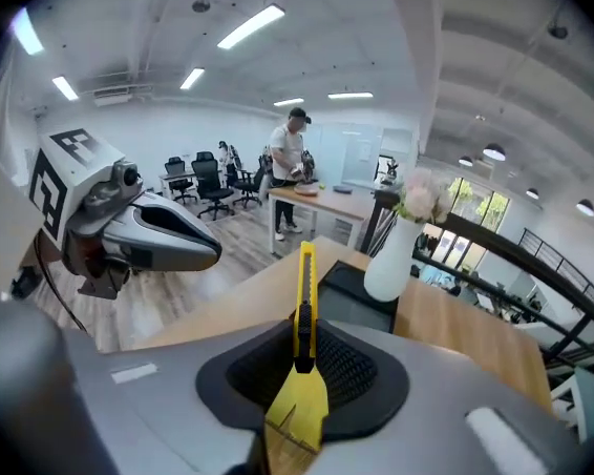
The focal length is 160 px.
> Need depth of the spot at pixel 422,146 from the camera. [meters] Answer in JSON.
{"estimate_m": 4.03}
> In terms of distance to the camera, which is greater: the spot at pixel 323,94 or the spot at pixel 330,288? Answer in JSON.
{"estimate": "spot at pixel 323,94"}
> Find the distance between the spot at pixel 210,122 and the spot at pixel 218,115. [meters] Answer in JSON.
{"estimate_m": 0.41}
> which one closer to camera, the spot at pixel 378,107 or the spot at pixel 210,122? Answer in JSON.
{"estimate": "spot at pixel 378,107"}
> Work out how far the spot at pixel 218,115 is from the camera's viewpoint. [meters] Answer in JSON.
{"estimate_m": 4.35}
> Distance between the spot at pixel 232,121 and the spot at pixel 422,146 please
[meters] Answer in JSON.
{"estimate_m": 6.60}
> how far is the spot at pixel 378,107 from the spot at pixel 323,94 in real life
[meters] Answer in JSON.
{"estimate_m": 1.95}
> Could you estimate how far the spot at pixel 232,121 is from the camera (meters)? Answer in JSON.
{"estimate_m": 4.76}
